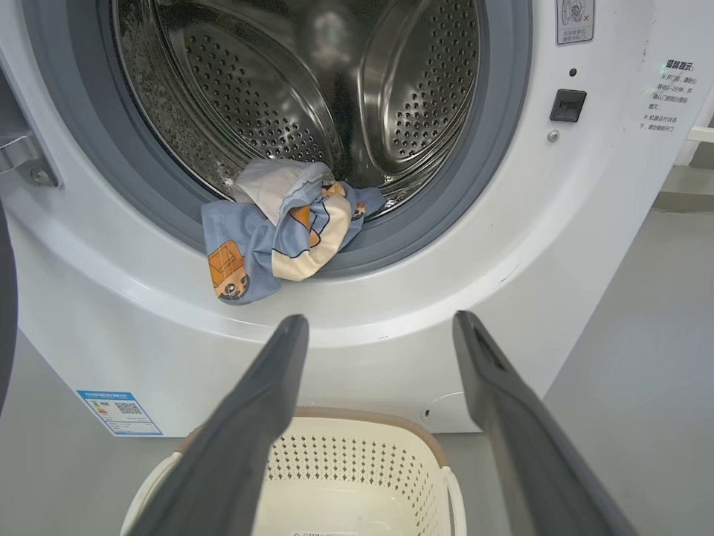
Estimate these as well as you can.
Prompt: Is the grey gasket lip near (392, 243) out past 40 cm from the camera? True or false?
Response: False.

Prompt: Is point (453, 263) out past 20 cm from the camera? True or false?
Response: True.

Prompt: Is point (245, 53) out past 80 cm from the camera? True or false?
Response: False.

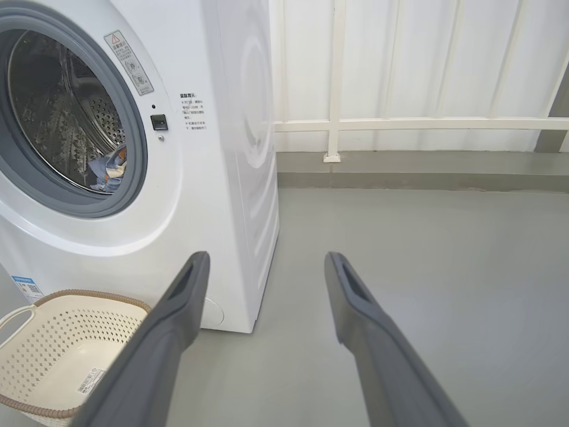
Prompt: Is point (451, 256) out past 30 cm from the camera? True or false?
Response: True.

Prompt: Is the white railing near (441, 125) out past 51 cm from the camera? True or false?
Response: True.

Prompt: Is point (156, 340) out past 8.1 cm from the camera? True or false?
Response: False.

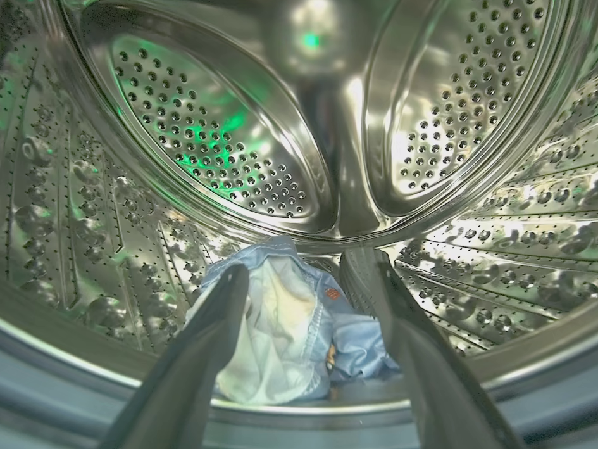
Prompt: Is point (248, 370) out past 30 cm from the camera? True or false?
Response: False.

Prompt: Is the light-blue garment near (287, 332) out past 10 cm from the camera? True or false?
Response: True.

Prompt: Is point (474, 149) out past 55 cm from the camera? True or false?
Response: False.

